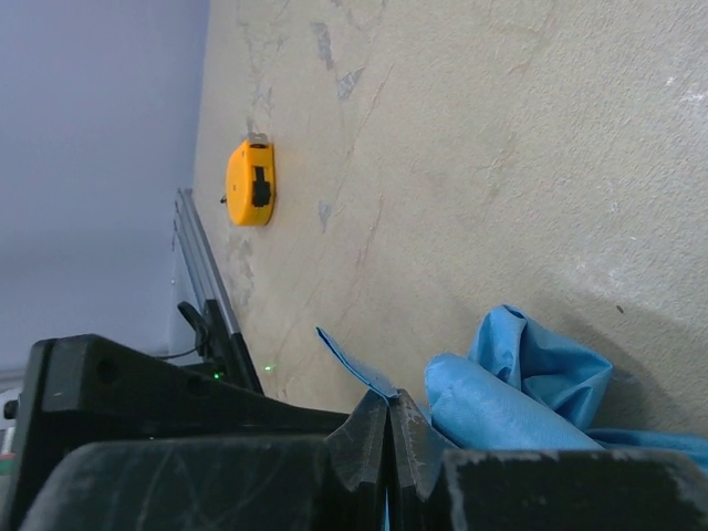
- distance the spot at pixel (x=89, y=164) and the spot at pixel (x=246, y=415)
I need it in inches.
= 19.7
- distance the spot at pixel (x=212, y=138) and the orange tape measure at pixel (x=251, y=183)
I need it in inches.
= 7.8
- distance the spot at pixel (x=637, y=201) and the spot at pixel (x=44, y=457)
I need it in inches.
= 6.6
